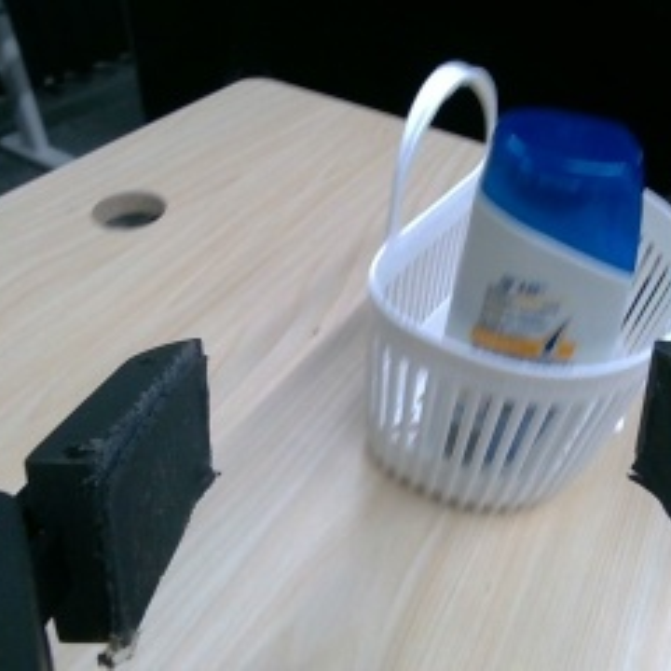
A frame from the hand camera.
To reach the blue cap @ [563, 171] from the image centre, should the gripper move away from or towards the image's left edge?

Away from.

To set a sponge in the opposite half of the image from the part of the basket @ [493, 426], should the robot put it in the left or right half?

Left.

